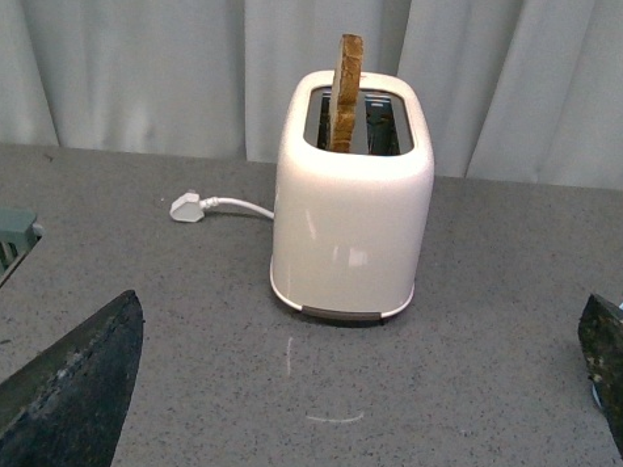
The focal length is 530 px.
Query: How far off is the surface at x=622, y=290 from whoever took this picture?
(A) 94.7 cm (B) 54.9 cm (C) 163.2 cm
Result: (B) 54.9 cm
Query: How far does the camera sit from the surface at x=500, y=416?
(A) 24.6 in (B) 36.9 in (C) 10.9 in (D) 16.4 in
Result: (D) 16.4 in
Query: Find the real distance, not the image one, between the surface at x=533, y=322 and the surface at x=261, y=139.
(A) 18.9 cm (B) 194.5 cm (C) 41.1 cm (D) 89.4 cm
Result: (C) 41.1 cm
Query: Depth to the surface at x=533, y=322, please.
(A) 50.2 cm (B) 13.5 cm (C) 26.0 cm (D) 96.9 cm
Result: (A) 50.2 cm
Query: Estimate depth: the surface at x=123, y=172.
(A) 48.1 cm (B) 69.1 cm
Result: (B) 69.1 cm
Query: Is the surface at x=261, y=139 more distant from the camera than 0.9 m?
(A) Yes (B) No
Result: (B) No
